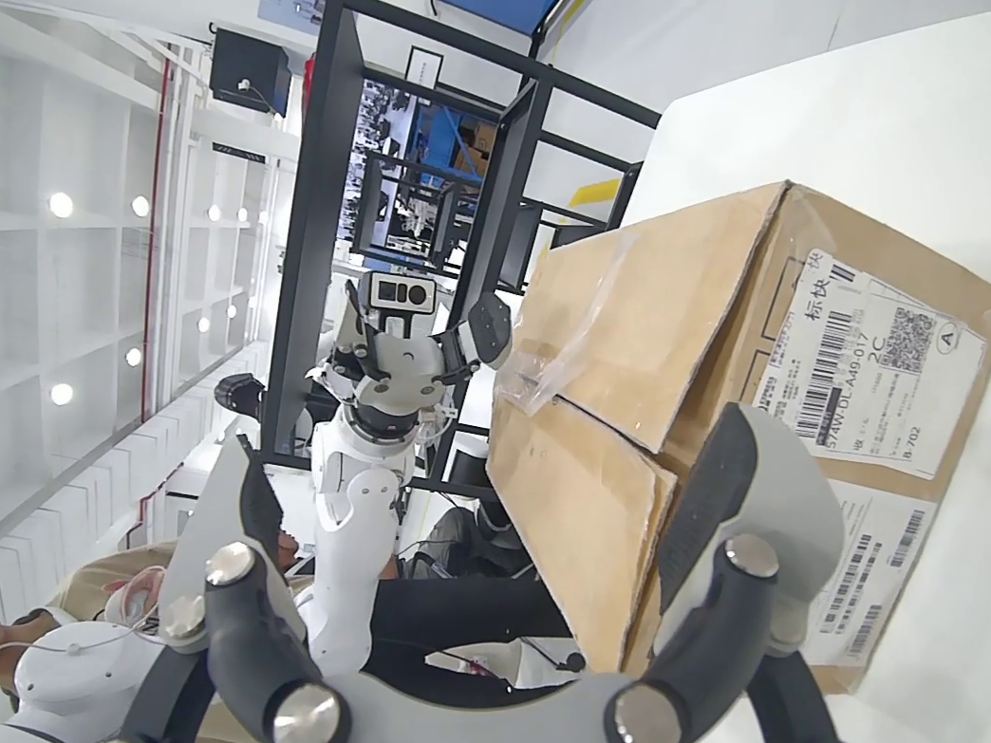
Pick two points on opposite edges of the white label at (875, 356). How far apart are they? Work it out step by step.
Actual size ≈ 8.4 cm
Edges: (833, 459), (902, 293)
Size in the image = sqrt((902 - 833)^2 + (459 - 293)^2) = 180 px
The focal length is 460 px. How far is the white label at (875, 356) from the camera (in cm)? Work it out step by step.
Distance = focal length * actual size / size in the image = 460 * 8.4 / 180 = 21.5 cm
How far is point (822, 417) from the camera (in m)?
0.210
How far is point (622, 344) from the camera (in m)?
0.266
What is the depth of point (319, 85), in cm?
69.2
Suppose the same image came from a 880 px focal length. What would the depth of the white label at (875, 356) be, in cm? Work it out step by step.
Distance = focal length * actual size / size in the image = 880 * 8.4 / 180 = 41.1 cm
